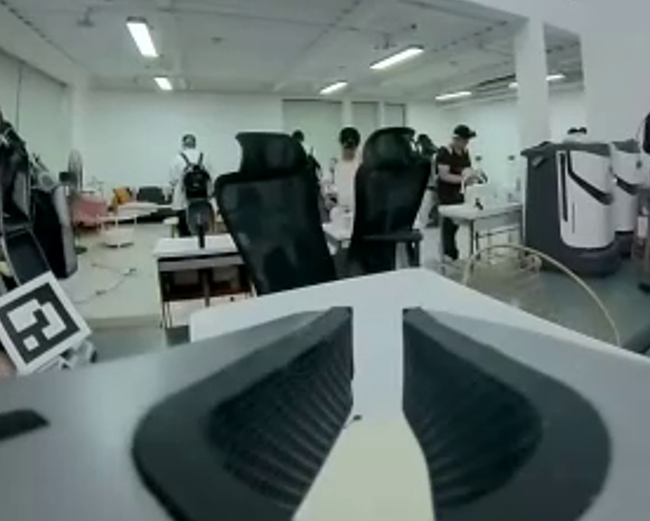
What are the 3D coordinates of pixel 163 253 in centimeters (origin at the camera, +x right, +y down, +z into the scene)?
(-104.3, -0.8, 228.8)

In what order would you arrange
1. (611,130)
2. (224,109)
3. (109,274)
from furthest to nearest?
(224,109)
(109,274)
(611,130)

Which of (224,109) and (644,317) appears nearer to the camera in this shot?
(644,317)

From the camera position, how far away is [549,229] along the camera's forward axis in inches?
103.30

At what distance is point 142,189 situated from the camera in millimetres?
6678

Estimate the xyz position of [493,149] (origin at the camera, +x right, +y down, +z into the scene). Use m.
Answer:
(3.245, -1.993, 6.054)

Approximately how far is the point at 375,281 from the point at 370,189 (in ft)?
1.797

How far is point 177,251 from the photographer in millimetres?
2319

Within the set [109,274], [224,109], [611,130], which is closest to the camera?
[611,130]

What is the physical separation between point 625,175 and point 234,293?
344.6 centimetres

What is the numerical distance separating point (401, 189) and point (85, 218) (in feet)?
20.039

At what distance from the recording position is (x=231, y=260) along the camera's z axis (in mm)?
2374

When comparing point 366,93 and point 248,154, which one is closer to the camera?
point 248,154

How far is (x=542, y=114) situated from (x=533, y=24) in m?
0.945

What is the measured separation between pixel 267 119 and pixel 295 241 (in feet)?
19.152

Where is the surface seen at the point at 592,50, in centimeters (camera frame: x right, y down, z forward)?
(295.6, -210.9, 271.0)

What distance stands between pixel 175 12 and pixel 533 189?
3951 millimetres

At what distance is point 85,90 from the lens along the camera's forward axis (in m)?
5.503

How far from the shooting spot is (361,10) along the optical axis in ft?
9.778

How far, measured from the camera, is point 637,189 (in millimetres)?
2479

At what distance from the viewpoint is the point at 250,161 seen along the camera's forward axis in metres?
1.209

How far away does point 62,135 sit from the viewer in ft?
17.856

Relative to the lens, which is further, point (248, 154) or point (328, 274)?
point (328, 274)
